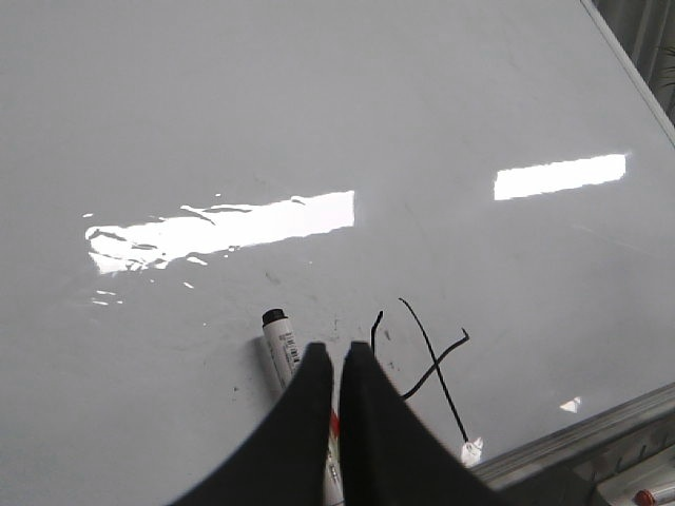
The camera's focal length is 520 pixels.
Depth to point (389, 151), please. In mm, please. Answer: Roughly 422 mm from the viewpoint.
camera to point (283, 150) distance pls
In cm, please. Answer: Close to 38.2 cm.
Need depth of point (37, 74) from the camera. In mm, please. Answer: Roughly 332 mm from the viewpoint.
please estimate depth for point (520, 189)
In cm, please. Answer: Roughly 46.6 cm from the viewpoint.
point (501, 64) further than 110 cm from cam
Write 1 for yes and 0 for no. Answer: 0
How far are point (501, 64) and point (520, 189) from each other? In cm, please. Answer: I get 14.7 cm.
